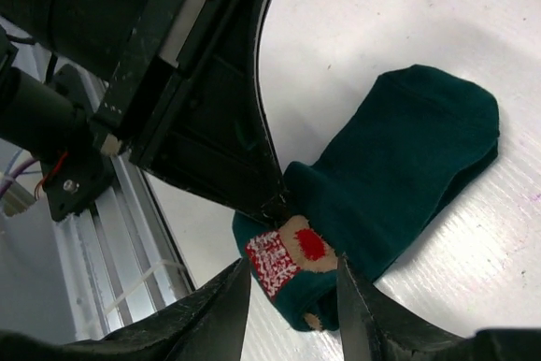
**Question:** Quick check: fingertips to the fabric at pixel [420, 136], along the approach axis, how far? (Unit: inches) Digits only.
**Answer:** 3.5

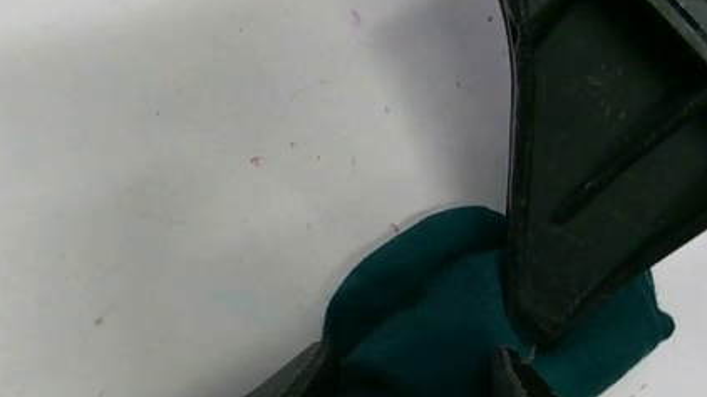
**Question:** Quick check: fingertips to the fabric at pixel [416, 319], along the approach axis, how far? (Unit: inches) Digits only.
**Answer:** 0.6

